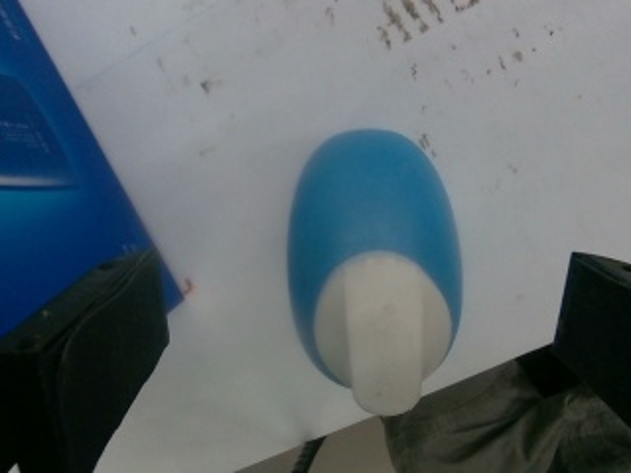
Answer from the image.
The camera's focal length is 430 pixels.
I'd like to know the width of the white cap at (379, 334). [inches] Probably around 1.2in.
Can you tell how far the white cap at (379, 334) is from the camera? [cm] Roughly 9.3cm.
